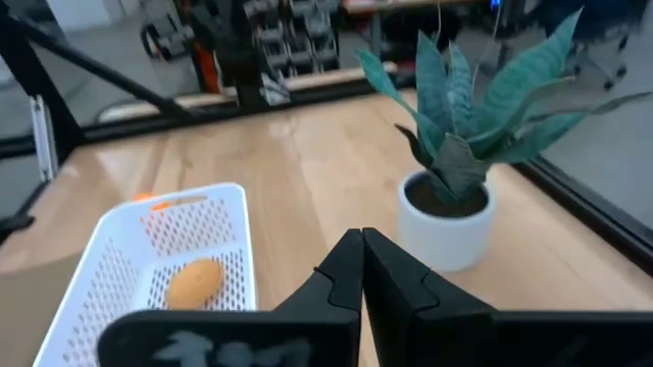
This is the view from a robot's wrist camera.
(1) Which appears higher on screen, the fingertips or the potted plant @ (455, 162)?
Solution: In the image, the potted plant @ (455, 162) appears higher than the fingertips.
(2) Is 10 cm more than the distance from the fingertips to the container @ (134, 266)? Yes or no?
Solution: no
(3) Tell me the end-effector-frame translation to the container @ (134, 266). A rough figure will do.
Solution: In the end effector's own frame, reaching the container @ (134, 266) takes a move of 22 cm left, 15 cm down and 20 cm forward.
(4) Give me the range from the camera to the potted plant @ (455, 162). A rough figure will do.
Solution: The range from the camera to the potted plant @ (455, 162) is 26 cm.
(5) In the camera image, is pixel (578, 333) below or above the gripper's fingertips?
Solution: In the camera image, pixel (578, 333) is below the gripper's fingertips.
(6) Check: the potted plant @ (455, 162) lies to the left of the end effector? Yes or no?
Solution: no
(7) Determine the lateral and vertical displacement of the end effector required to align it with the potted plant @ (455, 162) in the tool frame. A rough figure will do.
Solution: The alignment correction needed for the potted plant @ (455, 162) in the gripper frame is 9 cm right and 2 cm down.
